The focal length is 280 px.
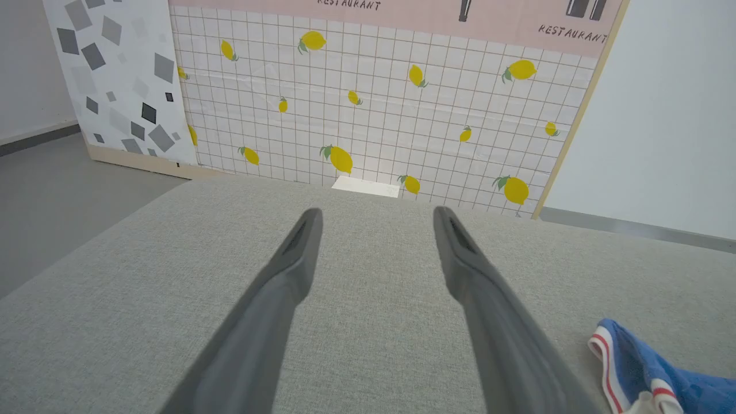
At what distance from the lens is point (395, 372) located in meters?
0.21

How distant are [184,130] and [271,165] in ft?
1.16

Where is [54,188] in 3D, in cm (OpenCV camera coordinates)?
(-120.9, -3.2, 103.1)

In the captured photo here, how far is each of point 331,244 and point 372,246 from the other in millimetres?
48

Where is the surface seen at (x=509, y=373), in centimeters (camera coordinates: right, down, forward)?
(2.9, 3.6, 5.5)

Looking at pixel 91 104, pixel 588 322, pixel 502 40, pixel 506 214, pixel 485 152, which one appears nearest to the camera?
pixel 588 322

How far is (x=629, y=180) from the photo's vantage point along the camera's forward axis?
3.328 feet

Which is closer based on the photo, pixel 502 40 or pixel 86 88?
pixel 502 40

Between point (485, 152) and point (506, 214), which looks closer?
point (485, 152)

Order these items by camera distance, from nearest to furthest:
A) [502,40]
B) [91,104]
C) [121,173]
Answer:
[502,40]
[91,104]
[121,173]

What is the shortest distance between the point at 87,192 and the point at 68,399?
4.035 ft

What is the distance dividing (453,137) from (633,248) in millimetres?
555

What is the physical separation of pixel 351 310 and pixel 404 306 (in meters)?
0.05

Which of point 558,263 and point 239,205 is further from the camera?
point 239,205

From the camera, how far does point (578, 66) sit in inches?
28.64

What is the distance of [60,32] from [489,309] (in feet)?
5.09

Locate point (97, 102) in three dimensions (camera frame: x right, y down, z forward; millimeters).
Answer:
(-1049, -370, 1052)

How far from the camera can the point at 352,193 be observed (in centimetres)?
46.9

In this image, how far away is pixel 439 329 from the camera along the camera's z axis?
242mm

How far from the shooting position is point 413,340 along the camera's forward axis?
0.759 ft

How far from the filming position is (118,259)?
29.0cm

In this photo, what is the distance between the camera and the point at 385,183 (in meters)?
0.99

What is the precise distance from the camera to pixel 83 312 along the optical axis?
229 millimetres
